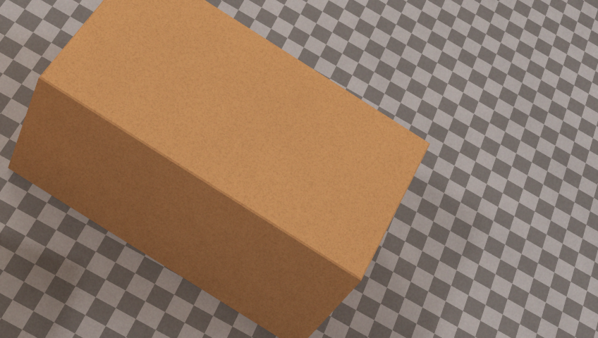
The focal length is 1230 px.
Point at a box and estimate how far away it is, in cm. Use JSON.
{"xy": [218, 158], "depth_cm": 61.8}
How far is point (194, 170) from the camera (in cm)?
60.9
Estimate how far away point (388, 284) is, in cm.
72.8
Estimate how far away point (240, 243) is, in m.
0.633
